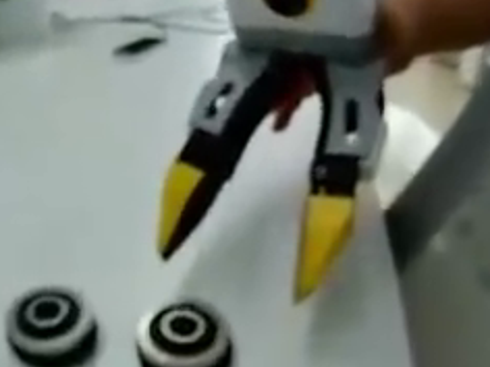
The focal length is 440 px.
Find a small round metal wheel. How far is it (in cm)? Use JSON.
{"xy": [183, 343], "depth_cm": 18.5}
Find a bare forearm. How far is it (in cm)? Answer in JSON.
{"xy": [426, 13], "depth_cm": 24.1}
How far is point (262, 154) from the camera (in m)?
0.379
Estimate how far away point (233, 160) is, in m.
0.235
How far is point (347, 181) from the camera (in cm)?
19.5
